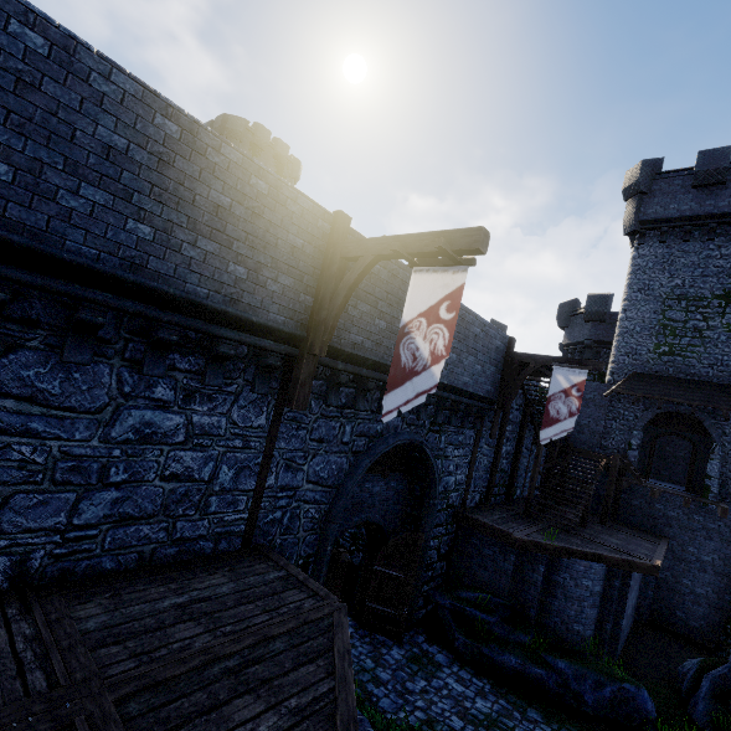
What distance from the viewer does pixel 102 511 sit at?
19.8ft

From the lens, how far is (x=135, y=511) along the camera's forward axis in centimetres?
639

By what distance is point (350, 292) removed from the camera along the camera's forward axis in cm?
745

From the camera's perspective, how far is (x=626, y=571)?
14.4 m

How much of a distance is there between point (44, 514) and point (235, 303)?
3.99 meters

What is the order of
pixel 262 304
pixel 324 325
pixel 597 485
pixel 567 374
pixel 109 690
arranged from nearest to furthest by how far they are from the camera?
pixel 109 690 → pixel 262 304 → pixel 324 325 → pixel 567 374 → pixel 597 485

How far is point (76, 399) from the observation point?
5.60 meters

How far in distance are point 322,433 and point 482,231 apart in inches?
224

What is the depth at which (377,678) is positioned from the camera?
10.9 meters

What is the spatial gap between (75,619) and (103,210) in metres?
5.24

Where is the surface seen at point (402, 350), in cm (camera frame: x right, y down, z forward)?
(65, -26, 690)

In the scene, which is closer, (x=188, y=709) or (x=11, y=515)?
(x=188, y=709)

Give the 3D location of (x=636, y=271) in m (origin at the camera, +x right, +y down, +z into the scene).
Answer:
(15.19, -5.31, 22.19)

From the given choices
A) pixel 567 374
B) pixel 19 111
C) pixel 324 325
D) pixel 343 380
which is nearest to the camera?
pixel 19 111

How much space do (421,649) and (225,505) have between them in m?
9.11

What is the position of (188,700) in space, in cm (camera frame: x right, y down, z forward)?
(-192, 363, 429)

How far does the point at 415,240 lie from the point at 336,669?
6.33 metres

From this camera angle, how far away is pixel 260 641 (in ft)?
17.8

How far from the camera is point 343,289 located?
7.43m

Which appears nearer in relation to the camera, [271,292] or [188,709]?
[188,709]

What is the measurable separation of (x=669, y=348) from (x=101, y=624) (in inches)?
983

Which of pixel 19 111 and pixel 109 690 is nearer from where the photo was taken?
pixel 109 690

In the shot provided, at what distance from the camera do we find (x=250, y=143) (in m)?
35.8
